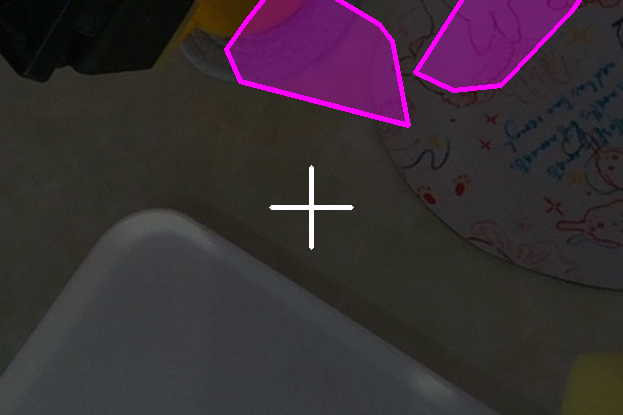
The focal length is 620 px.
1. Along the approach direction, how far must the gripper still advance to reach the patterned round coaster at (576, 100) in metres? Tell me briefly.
0.175 meters or so.
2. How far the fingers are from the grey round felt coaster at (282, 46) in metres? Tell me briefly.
About 0.241 meters from the grey round felt coaster at (282, 46).
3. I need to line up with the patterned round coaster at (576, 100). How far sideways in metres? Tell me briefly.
Just about 0.138 meters right.
